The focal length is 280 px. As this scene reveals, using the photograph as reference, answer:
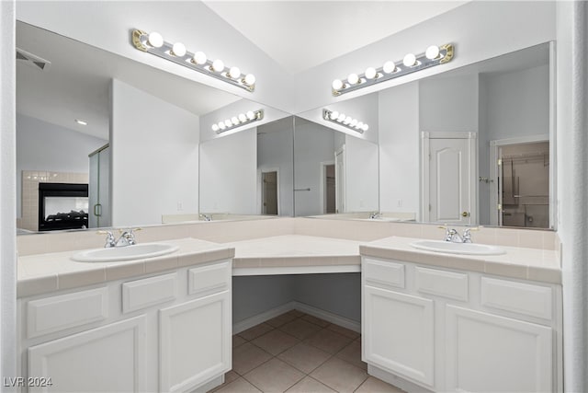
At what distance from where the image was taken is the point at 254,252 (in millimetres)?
1860

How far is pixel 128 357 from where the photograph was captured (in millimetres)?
1228

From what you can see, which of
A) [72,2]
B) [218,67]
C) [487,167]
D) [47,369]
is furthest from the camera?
[218,67]

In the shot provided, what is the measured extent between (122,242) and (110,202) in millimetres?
262

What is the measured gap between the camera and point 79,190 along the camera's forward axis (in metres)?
1.60

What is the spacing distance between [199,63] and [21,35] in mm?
940

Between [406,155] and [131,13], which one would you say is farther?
[406,155]

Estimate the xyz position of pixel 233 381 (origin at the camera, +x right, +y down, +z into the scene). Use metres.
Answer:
(-0.37, 1.14, 1.73)

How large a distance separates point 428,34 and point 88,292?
2534 mm

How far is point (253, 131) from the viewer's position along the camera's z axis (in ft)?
8.49

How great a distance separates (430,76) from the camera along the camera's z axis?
78.6 inches

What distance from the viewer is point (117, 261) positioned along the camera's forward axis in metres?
1.24

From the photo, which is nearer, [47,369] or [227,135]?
[47,369]

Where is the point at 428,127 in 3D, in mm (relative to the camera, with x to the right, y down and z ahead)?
(963, -493, 2004)

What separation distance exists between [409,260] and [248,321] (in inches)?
61.9

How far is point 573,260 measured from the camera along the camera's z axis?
51 cm

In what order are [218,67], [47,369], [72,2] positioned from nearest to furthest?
[47,369] < [72,2] < [218,67]

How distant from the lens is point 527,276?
1188 mm

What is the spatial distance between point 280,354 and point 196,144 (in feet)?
5.55

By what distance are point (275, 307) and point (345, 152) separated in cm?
160

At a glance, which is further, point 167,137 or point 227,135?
point 227,135

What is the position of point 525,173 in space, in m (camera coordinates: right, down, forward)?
(1.39, -0.14, 1.67)

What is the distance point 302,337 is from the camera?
2.29 m
